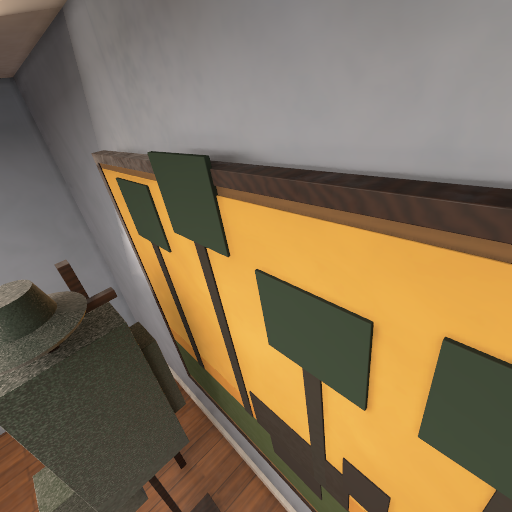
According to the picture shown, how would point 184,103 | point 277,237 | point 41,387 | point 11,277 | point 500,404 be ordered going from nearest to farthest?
1. point 500,404
2. point 277,237
3. point 184,103
4. point 41,387
5. point 11,277

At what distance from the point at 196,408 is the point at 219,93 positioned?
8.679 ft

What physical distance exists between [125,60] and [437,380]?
1.03 m

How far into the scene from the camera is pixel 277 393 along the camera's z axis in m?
0.85

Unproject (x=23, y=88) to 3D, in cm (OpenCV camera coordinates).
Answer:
(-159.1, -114.6, 194.1)

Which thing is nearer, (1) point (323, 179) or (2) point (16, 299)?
(1) point (323, 179)

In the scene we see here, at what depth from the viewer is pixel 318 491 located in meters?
0.97

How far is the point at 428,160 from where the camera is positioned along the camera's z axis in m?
0.37

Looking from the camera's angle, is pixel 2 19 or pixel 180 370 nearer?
pixel 2 19

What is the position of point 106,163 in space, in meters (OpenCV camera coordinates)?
(-0.544, -0.336, 1.031)

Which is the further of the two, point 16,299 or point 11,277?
point 11,277

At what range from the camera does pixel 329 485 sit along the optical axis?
0.86 m

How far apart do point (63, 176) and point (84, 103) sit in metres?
1.47

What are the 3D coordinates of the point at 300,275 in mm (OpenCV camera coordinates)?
(80, 35, 508)

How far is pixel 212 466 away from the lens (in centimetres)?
213.7

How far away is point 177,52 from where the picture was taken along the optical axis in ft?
2.05

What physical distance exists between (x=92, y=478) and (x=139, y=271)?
1168 millimetres

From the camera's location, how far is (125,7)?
68.9cm

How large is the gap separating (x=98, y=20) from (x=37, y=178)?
6.485 ft

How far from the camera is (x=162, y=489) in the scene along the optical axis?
135.6cm

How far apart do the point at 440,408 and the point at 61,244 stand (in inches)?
115.59

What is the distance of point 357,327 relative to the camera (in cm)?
45.0

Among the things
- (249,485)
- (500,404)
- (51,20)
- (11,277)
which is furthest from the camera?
(11,277)
